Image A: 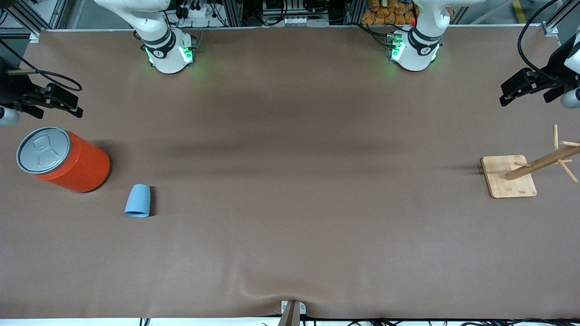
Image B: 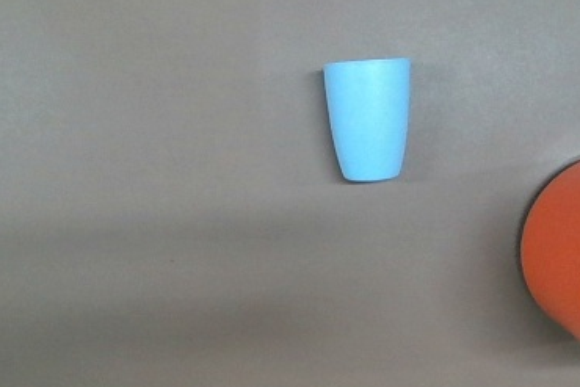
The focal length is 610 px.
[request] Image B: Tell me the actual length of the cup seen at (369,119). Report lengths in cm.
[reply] 11.0 cm
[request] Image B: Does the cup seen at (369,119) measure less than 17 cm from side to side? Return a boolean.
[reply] true
